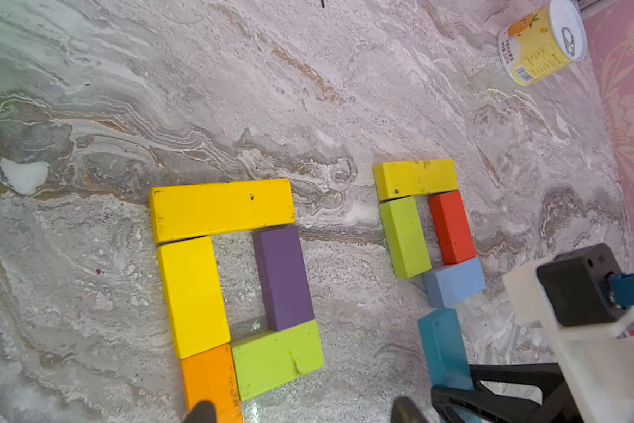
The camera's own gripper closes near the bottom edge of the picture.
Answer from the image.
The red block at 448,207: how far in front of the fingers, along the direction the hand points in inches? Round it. Projected onto the approach axis, the distance from the fingertips to the red block at 448,207 comes to 9 in.
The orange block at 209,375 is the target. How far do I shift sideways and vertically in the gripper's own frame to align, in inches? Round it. The alignment correction needed for the orange block at 209,375 in the tool frame is 2 in to the left and 3 in down.
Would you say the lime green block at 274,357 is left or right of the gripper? Aligning the TCP with the lime green block at 274,357 requires a shift to the left.
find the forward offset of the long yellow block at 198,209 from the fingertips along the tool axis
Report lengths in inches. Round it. Looking down the gripper's axis, the fingertips are behind the long yellow block at 198,209 by 5 in.
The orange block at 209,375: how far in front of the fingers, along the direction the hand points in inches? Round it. The axial distance from the jaws to the orange block at 209,375 is 3 in.
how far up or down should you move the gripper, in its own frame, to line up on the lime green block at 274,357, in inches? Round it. For the arm to point straight at the lime green block at 274,357, its up/down shift in the tool frame is 4 in down.
